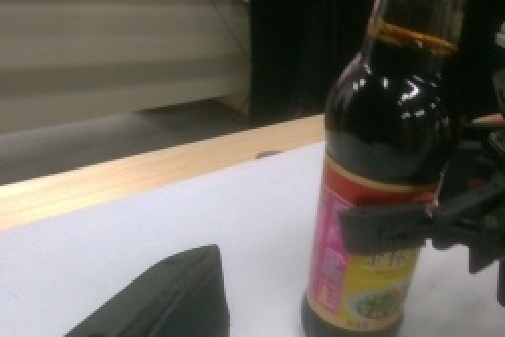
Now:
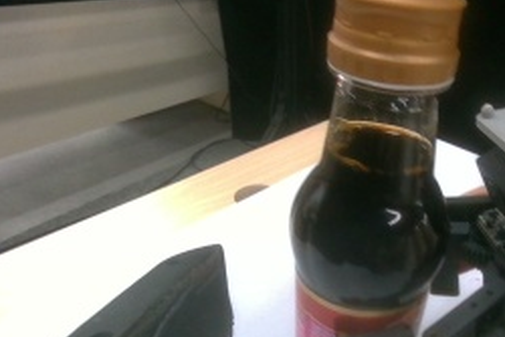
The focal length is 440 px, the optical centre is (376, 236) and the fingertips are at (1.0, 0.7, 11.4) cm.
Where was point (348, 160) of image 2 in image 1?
[385, 38]
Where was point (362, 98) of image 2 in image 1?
out of view
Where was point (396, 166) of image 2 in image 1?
[425, 45]
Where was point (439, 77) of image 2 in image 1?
out of view
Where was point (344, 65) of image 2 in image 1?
out of view
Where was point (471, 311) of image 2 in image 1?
[478, 196]
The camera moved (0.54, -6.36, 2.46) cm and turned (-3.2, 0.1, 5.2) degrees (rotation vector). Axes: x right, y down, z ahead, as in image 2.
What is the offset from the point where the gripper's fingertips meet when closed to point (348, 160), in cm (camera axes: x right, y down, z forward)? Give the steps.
Same point in image 1: (385, 38)
Lens distortion: small
Without the rotation = (385, 38) rotated by (3.2, -0.1, -5.2) degrees = (365, 8)
Parallax in y = 8 − 160 = -152 px
Pixels from centre = 8 − 236 = -228 px
Depth = (focal length × move down − pixels from centre × move ahead) ÷ parallax = (440 × (-6.36) − (-228) × 2.46) ÷ (-152) = (-2798.4 − (-560.88)) ÷ (-152) = -2237.52 ÷ (-152) = 14.7 cm
Right of the camera = (x − centre x) × depth ÷ focal length = (348 − 376) × 14.7 ÷ 440 = -0.9 cm
Down from the camera = (y − centre y) × depth ÷ focal length = (160 − 236) × 14.7 ÷ 440 = -2.5 cm
Offset = (right, down, depth) − fingertips = (-0.9, -2.5, 14.7) − (1.0, 0.7, 11.4) = (-1.9, -3.2, 3.3) cm
Between the fingers? no
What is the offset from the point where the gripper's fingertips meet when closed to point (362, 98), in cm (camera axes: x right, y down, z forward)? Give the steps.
Same point in image 1: out of view, so can't triangulate
Estimated depth ≈ 13.8 cm
Right of the camera = (x − centre x) × depth ÷ focal length = (362 − 376) × 13.8 ÷ 440 = -0.4 cm
Down from the camera = (y − centre y) × depth ÷ focal length = (98 − 236) × 13.8 ÷ 440 = -4.3 cm
Offset = (right, down, depth) − fingertips = (-0.4, -4.3, 13.8) − (1.0, 0.7, 11.4) = (-1.4, -5.0, 2.4) cm
Between the fingers? no
